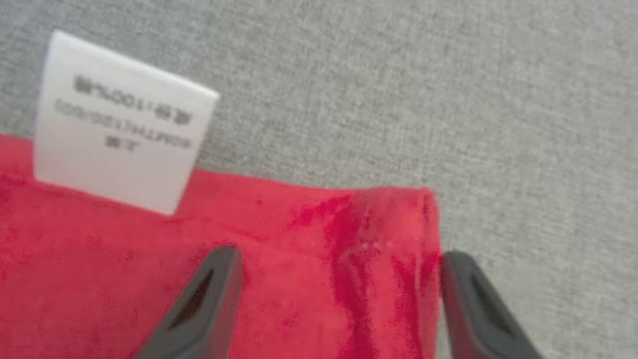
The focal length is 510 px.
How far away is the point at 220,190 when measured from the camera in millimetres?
110

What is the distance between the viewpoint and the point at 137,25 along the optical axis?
0.120 m

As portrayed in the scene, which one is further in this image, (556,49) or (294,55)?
(556,49)

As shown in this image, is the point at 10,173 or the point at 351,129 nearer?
the point at 10,173

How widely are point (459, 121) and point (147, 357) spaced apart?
93 millimetres

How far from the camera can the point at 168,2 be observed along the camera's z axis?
4.86 inches

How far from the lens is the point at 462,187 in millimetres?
124

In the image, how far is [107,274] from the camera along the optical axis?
0.326 feet

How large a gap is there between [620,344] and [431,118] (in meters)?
0.075

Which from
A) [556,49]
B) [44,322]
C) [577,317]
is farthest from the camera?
[556,49]

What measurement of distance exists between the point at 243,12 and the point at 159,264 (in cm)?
6.4

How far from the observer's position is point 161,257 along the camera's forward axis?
0.336 feet

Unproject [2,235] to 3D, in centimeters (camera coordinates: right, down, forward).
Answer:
(-6.0, 1.1, 9.7)

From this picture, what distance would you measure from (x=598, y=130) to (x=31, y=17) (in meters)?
0.145

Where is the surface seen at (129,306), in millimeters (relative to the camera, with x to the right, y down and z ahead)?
(-37, 25, 98)

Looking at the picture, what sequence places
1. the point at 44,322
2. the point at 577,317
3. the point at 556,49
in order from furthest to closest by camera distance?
the point at 556,49 > the point at 577,317 > the point at 44,322

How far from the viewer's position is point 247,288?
0.104 meters

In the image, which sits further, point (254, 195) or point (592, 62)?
point (592, 62)

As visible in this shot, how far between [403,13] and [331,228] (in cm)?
6.4

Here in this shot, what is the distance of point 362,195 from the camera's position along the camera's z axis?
0.116 meters

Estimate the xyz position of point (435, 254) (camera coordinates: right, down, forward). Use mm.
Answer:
(26, 16, 109)

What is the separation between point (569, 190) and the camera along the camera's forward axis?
0.131 metres

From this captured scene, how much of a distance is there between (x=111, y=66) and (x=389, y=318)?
6.9 cm
